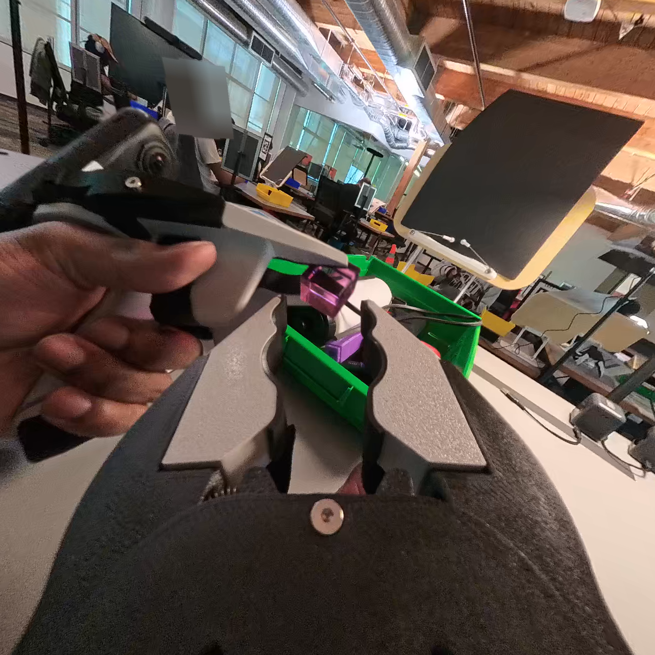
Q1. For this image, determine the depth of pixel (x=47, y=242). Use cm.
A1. 10.8 centimeters

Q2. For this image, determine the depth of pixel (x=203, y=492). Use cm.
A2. 5.7 centimeters

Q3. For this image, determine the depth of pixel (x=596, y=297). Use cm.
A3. 134.6 centimeters

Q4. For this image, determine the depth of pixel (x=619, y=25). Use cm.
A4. 277.9 centimeters

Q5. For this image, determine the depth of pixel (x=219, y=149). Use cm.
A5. 206.1 centimeters

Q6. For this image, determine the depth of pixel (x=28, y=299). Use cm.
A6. 10.9 centimeters

